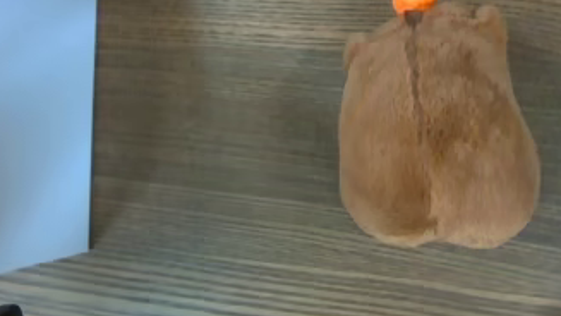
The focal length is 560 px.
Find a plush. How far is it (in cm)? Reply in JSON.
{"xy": [438, 143], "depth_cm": 20.7}
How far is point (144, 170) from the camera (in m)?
0.324
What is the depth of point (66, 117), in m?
0.306
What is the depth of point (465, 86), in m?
0.213
